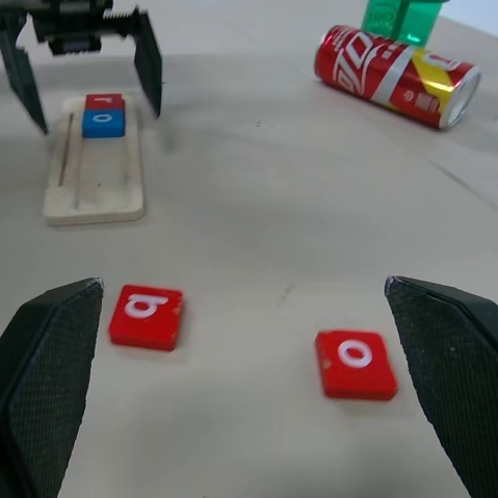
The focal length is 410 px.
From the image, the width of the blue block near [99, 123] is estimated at 3.1 centimetres.
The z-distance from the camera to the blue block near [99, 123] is 30.6 centimetres.
